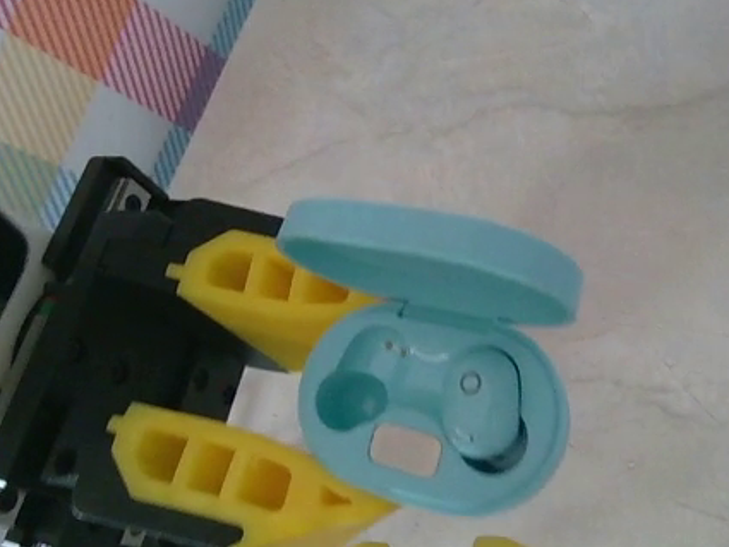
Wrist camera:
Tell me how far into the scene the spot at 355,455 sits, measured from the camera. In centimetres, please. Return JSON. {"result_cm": 13.8}
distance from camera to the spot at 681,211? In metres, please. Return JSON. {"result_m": 0.399}
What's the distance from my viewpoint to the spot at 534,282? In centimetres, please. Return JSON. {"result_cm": 10.7}
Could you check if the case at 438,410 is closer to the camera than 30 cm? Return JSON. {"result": true}
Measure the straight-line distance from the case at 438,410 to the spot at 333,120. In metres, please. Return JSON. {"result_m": 0.482}
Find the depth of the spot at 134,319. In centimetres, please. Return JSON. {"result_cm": 17.8}
